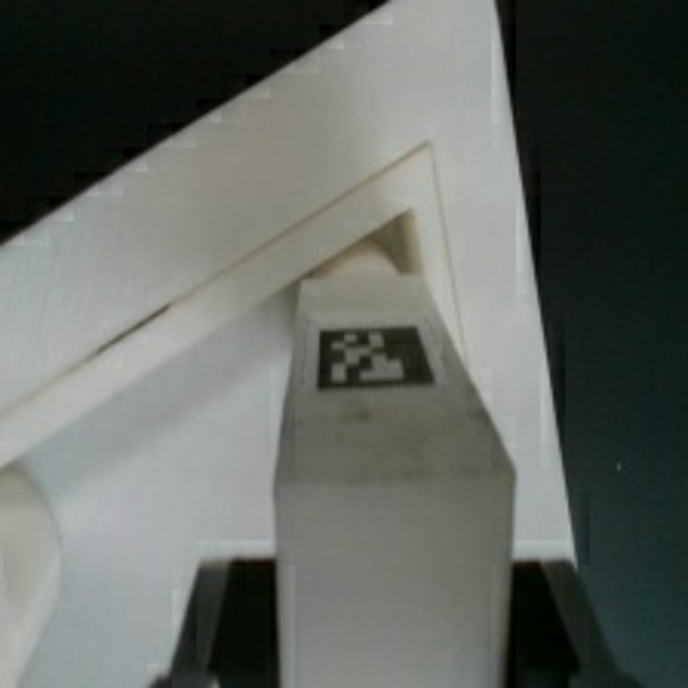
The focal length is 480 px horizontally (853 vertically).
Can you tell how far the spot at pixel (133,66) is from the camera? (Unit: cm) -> 14cm
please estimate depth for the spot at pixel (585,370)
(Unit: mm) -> 165mm
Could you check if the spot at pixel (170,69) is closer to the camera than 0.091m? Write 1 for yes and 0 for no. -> 0
